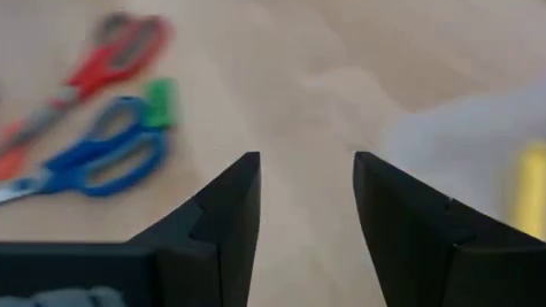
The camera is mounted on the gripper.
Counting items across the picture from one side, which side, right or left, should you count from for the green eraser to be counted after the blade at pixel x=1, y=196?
left

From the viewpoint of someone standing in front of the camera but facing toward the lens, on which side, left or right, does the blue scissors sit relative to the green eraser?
right

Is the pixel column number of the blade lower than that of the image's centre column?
yes

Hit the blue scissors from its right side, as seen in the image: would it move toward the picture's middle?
no

